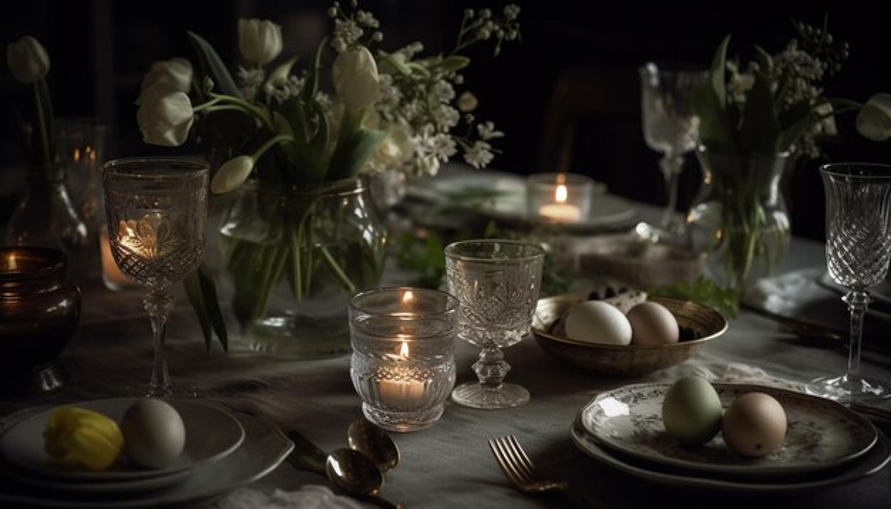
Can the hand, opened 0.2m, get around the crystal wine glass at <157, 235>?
yes

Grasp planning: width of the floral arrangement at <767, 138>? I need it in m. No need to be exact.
Looks like 0.2m.

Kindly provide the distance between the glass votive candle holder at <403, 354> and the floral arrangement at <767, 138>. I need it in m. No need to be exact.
Looks like 0.5m.

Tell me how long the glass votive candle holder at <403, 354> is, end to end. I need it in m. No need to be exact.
Maybe 0.1m.

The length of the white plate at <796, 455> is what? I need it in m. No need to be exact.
About 0.2m, I think.

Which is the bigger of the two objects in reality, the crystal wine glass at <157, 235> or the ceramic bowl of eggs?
The crystal wine glass, in real size.

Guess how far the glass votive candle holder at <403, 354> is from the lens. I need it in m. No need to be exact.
About 1.3m from the camera.

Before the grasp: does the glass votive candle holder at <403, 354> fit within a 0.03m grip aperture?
no

